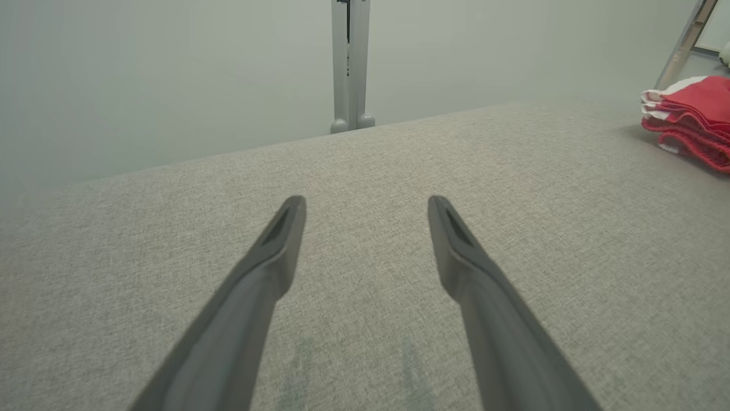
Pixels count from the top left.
<question>From where this photo was taken, how far away is the point at (264, 402), in cm? A rough figure will do.</question>
<answer>13</answer>
<question>Tell me the distance between the camera and the grey post at (349, 48). [cm] A rough figure will do.</question>
<answer>59</answer>
